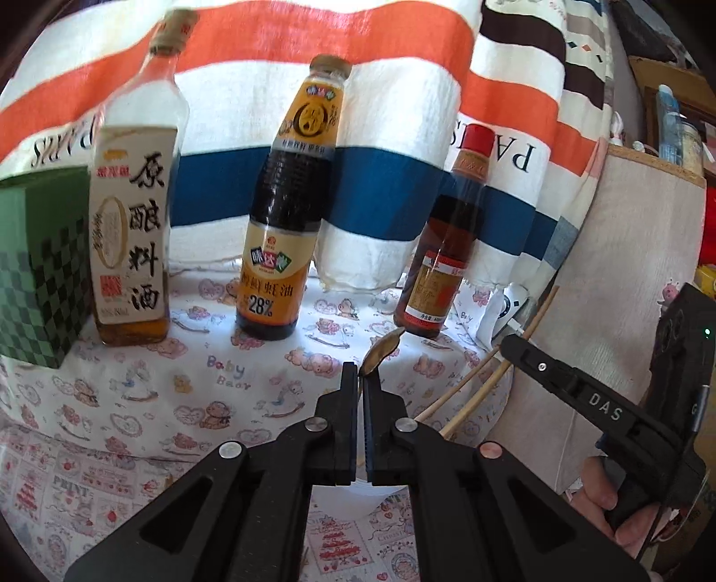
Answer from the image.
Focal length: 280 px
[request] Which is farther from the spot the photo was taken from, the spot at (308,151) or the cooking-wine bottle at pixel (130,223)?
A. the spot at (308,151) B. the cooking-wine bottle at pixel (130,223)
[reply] A
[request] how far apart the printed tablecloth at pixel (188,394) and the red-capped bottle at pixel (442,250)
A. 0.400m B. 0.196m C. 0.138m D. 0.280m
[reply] D
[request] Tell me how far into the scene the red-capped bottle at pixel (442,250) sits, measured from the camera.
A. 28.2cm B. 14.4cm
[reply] A
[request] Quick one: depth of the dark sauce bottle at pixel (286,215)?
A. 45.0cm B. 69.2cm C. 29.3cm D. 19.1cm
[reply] D
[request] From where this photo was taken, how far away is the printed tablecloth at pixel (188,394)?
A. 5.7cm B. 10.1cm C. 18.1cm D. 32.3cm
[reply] C
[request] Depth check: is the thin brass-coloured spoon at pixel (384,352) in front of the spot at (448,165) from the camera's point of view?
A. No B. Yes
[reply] B
